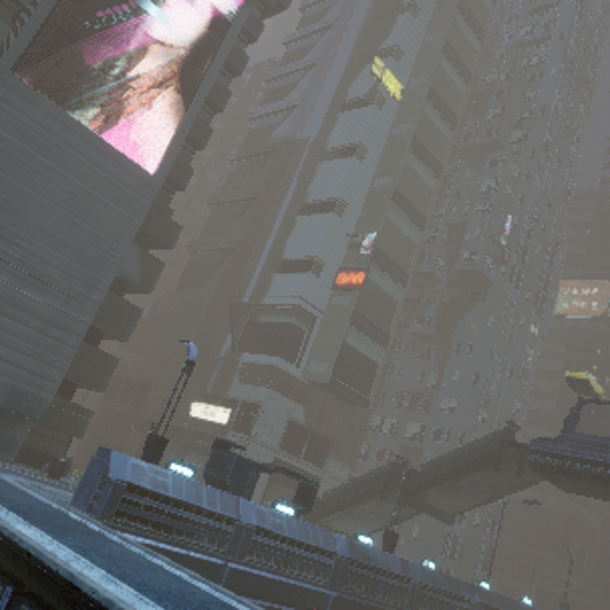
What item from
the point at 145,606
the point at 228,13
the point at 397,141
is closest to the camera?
the point at 145,606

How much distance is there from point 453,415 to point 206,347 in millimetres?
24482

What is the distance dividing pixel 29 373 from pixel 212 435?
24365 mm

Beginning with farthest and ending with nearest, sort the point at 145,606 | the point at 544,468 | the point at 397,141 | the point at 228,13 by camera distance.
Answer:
the point at 397,141 > the point at 228,13 > the point at 544,468 > the point at 145,606

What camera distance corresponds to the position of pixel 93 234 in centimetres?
3180

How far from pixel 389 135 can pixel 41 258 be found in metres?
38.8

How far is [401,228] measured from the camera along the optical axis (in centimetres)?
5778

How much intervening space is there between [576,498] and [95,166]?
70.7 meters

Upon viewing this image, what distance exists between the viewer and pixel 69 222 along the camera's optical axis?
1219 inches

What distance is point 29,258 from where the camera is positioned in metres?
29.8

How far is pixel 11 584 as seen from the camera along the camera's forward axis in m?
13.4

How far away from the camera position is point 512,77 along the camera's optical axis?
249ft

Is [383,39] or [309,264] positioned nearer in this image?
[309,264]

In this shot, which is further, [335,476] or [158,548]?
[335,476]

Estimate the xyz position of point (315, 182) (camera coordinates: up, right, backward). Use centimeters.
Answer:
(1167, 110, -5938)

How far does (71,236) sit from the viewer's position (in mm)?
31056

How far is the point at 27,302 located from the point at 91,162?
24.3ft

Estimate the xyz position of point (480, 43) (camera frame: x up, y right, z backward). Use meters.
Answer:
(28.46, 19.08, -66.65)

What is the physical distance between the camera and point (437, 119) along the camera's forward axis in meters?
61.5

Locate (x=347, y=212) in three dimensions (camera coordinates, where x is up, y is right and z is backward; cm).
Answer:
(843, 392, -5662)

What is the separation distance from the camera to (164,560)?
54.9 feet

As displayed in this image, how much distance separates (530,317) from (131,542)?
58.8 metres
